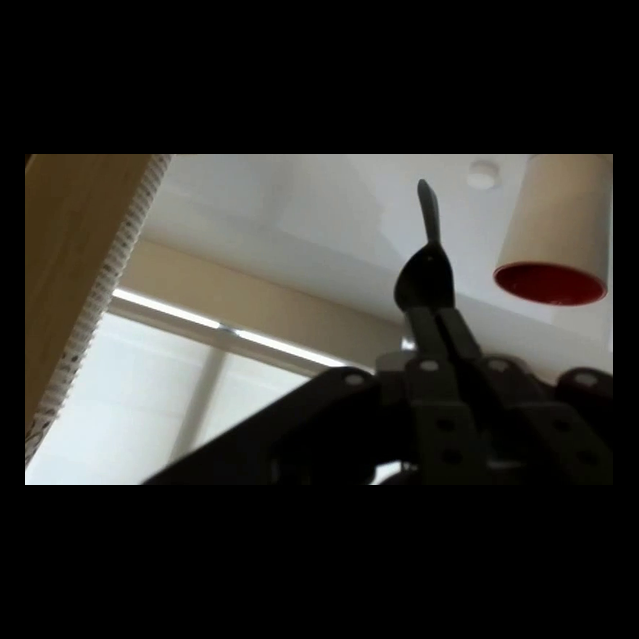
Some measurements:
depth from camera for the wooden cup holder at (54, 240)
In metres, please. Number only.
0.425
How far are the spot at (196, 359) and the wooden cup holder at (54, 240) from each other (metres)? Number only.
0.663
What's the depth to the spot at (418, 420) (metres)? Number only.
0.100
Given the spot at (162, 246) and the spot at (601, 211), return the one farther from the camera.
spot at (162, 246)
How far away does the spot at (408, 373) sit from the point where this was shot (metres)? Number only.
0.126
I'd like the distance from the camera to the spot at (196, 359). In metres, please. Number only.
1.072
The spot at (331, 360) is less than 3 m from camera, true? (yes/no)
yes
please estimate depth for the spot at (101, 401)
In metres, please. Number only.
1.066
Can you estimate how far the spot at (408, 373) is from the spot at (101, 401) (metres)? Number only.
1.051
